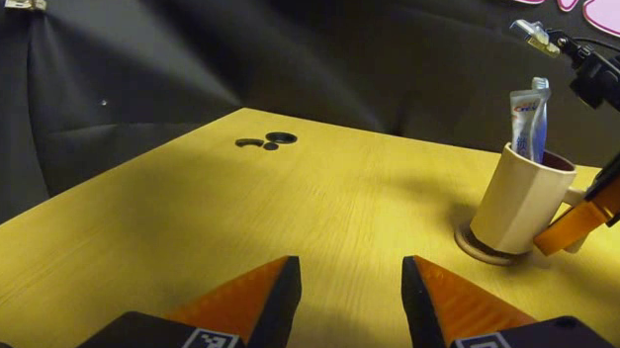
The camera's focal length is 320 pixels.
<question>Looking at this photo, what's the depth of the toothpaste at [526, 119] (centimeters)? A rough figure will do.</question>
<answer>22 centimeters</answer>
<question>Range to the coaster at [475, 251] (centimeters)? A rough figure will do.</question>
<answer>27 centimeters</answer>
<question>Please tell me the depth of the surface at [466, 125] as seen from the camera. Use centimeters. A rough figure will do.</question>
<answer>58 centimeters</answer>
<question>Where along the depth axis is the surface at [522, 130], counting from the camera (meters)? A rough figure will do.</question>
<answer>0.23 meters</answer>
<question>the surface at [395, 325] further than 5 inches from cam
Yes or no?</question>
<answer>yes</answer>
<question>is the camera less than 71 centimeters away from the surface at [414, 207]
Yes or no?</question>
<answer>yes</answer>
